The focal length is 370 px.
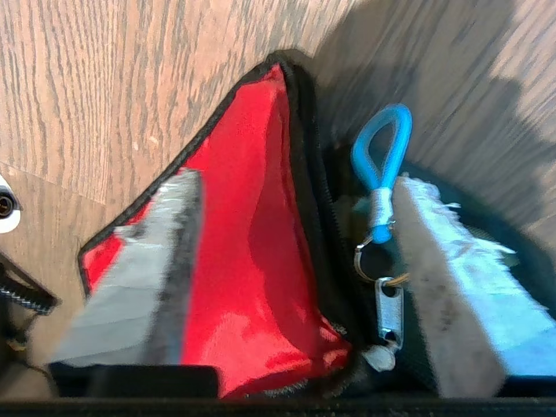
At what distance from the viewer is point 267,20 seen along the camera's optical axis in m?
0.228

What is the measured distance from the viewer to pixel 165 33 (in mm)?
244

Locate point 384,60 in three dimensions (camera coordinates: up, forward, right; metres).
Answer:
(0.088, 0.227, 0.064)

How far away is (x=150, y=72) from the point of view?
0.857 ft

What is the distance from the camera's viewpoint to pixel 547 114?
225 mm

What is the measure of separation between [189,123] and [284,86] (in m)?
0.093

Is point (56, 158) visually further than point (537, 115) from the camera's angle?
Yes

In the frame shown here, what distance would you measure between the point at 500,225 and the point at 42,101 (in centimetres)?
36.2

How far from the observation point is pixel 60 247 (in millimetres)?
393

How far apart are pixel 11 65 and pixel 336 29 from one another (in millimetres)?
246

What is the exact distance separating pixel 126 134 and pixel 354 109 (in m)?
0.178

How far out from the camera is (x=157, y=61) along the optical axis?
0.256 meters

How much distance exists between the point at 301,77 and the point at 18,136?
0.846 ft

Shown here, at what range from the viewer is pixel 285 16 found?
0.224m

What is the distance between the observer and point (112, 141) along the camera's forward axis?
0.301m

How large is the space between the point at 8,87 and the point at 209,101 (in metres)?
0.172

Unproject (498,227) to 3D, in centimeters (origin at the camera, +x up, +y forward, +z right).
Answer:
(-1.4, 27.3, 15.8)

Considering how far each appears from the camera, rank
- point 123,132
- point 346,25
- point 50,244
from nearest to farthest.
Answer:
point 346,25 < point 123,132 < point 50,244

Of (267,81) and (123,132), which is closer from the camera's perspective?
(267,81)

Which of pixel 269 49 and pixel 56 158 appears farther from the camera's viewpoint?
pixel 56 158

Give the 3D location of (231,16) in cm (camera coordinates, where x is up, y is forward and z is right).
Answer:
(11.8, 23.0, -2.9)

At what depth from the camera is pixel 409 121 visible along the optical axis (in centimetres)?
24.1

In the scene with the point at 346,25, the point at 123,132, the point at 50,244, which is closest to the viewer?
the point at 346,25
